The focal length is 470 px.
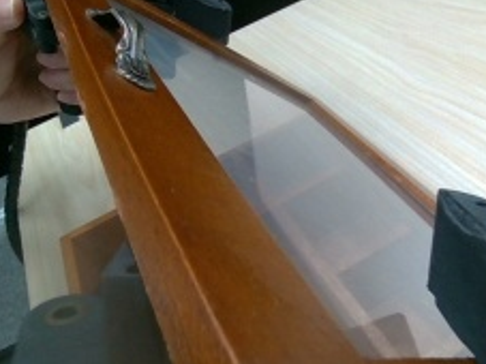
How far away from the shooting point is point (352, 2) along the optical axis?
1.878 ft

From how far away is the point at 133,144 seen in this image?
0.10 metres

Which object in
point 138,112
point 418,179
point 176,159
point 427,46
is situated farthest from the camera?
point 427,46

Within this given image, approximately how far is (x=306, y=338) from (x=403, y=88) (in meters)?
0.39

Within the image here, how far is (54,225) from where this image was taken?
41.8 cm

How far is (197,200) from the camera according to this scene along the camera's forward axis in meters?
0.09

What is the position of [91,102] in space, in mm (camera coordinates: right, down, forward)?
(-42, -22, 133)

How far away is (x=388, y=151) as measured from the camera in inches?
14.29

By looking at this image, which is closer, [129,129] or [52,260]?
[129,129]

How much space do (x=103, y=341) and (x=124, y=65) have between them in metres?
0.12

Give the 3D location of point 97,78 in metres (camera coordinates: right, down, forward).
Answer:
(-0.042, -0.030, 0.141)

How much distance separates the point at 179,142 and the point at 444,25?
0.44 m

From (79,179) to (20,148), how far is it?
2.84 inches

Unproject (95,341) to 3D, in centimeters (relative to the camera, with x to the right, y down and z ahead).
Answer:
(-2.1, 2.3, 6.6)

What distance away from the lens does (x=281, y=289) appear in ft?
0.26

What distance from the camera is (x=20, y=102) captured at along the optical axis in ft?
1.17

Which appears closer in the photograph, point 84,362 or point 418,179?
point 84,362

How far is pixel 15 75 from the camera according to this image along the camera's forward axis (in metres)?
0.34

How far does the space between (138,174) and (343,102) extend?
0.36 m

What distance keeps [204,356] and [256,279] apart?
0.060ft

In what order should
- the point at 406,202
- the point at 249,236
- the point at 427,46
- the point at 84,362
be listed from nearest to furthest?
the point at 84,362
the point at 249,236
the point at 406,202
the point at 427,46

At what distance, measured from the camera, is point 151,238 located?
8.3cm

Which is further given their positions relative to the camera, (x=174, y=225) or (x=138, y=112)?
(x=138, y=112)
